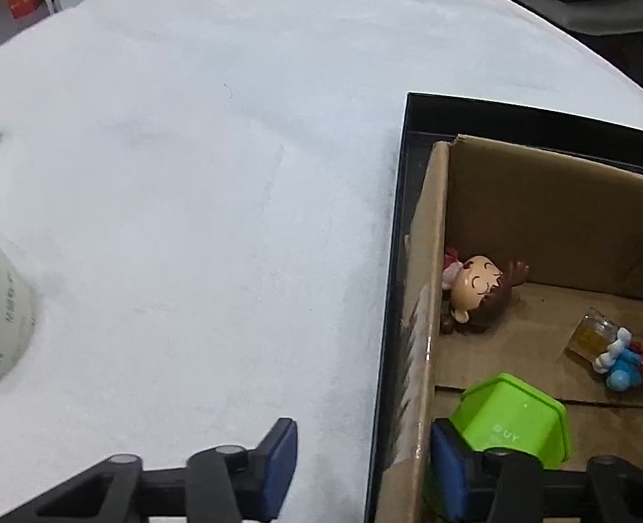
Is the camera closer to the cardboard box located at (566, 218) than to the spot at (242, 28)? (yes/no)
yes

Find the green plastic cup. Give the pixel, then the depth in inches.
(508, 426), 6.4 in

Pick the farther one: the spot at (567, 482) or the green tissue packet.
green tissue packet not visible

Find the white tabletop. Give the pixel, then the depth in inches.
(175, 139), 13.1 in

